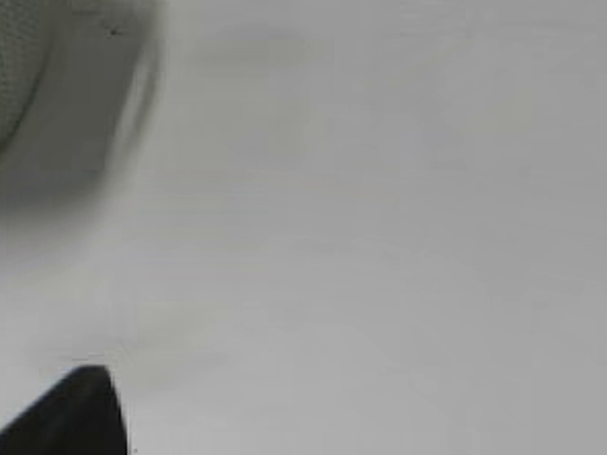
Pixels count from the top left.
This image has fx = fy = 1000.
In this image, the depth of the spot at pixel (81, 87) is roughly forty-two centimetres.
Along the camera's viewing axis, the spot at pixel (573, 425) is thirty-three centimetres out.
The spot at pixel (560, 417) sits thirty-three centimetres from the camera.
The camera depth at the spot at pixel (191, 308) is thirty-six centimetres.
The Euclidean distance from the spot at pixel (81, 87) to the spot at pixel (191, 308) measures twelve centimetres.
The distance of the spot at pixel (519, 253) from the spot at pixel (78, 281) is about sixteen centimetres.
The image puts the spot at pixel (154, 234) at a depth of thirty-eight centimetres.
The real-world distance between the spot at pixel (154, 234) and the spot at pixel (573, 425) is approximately sixteen centimetres.
